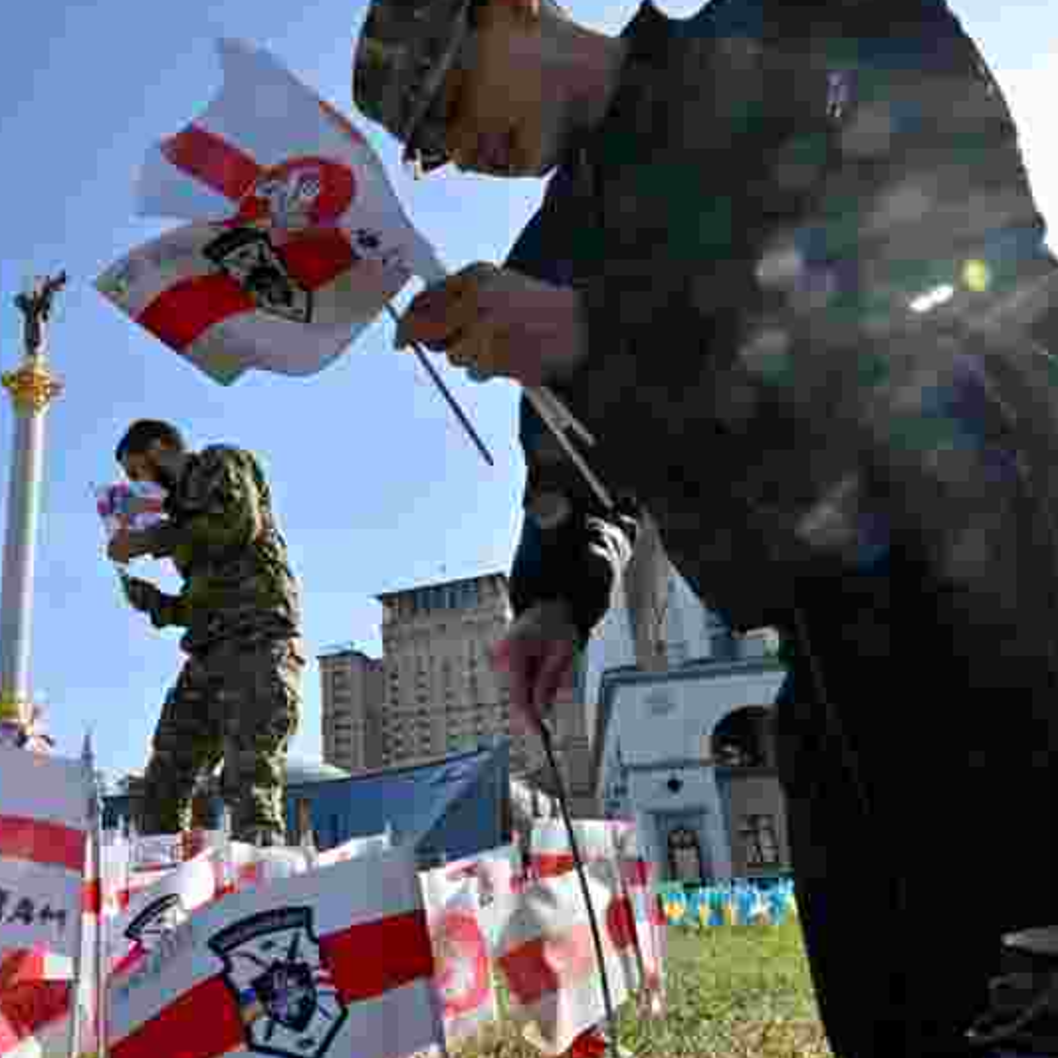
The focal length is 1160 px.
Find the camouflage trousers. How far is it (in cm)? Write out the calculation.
Position in the image: (224, 734)
Edge pixels: (181, 829), (272, 640)
Apparent size = sqrt((272 - 181)**2 + (829 - 640)**2) = 210 px
Actual size ~ 58.9 cm
Distance from the camera = focal length * actual size / apparent size = 1160 * 58.9 / 210 = 325.4 cm
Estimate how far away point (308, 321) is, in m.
1.368
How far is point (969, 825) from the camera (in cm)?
88.7
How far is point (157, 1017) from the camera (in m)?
1.224
